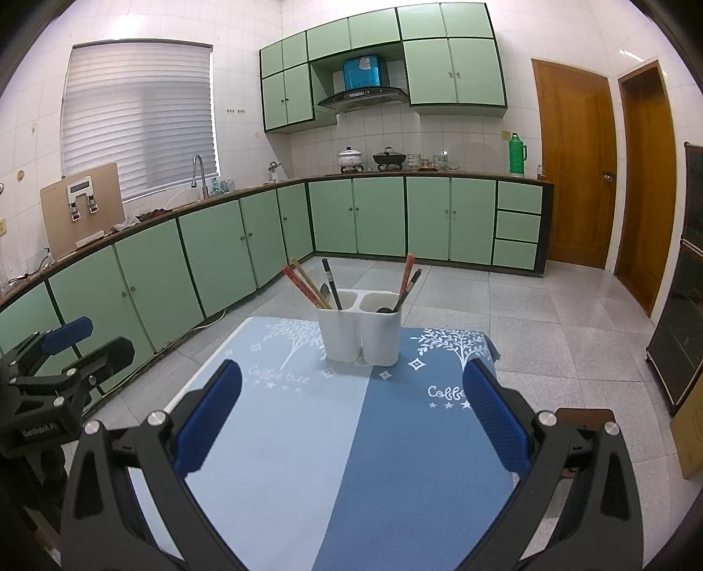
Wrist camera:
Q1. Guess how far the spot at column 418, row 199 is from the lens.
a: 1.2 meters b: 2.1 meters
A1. b

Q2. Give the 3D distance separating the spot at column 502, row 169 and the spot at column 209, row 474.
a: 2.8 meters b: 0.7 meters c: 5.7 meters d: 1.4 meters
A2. a

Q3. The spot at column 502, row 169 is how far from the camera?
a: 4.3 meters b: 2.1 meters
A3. b

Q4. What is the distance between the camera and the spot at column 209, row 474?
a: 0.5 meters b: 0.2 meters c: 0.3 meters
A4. c

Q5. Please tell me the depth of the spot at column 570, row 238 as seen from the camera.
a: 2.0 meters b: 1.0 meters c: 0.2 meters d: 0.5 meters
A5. a

